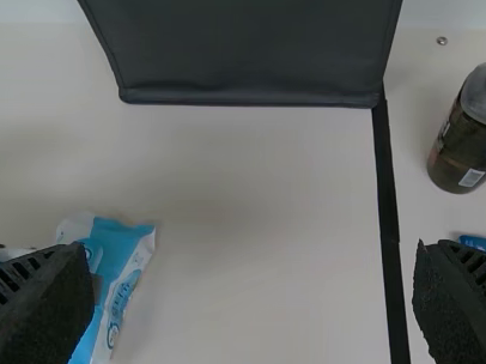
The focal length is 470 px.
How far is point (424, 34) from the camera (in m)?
0.599
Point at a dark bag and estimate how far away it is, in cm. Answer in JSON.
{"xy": [202, 20], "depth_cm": 44.0}
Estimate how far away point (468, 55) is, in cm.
58.3
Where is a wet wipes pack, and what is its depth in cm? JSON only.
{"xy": [120, 249], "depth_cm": 41.6}
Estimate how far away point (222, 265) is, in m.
0.460
